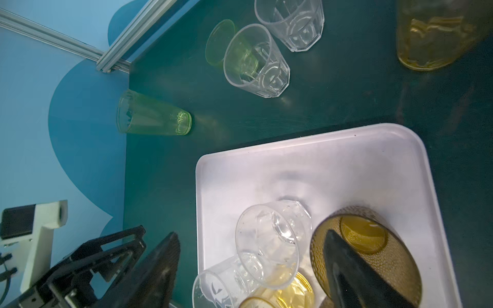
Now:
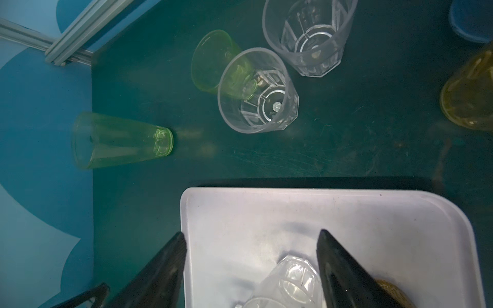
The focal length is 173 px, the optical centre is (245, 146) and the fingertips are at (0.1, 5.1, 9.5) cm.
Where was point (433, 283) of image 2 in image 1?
[400, 202]
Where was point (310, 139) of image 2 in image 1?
[299, 101]
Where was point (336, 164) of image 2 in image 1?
[319, 117]
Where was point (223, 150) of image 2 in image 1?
[231, 122]
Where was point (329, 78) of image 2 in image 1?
[312, 51]
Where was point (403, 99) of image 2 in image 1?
[369, 57]
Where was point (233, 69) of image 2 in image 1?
[235, 46]
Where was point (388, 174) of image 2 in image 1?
[361, 118]
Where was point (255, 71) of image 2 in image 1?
[253, 48]
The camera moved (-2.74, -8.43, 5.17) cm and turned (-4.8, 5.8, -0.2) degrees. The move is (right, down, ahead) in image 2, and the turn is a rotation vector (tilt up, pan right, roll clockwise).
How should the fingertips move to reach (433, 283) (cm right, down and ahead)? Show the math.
Same point in image 1: (400, 202)
Lens distortion: small
Without the rotation = (400, 202) rotated by (4.8, -5.8, 0.2) degrees = (368, 183)
Disparity in y = 183 - 283 = -100 px
Pixels from centre = 183 - 146 = 37 px
Depth = (focal length · move down - pixels from centre · move ahead) / disparity = (173 · (-8.43) - 37 · 5.17) / (-100) = (-1458.39 - 191.29) / (-100) = -1649.68 / (-100) = 16.5 cm
Right of the camera ≈ 17.9 cm
Down from the camera ≈ 12.3 cm
Offset = (right, down, depth) - fingertips = (17.9, 12.3, 16.5) - (0.1, 5.1, 9.5) = (17.8, 7.2, 7.0) cm
Between the fingers? no
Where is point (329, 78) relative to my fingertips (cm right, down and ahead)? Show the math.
Same point in image 1: (312, 51)
Lens distortion: small, but non-square pixels can throw off triangulation
Estimated depth ≈ 22.4 cm
Right of the camera ≈ 10.8 cm
Down from the camera ≈ -8.2 cm
Offset = (right, down, depth) - fingertips = (10.8, -8.2, 22.4) - (0.1, 5.1, 9.5) = (10.7, -13.3, 12.9) cm
Between the fingers? no
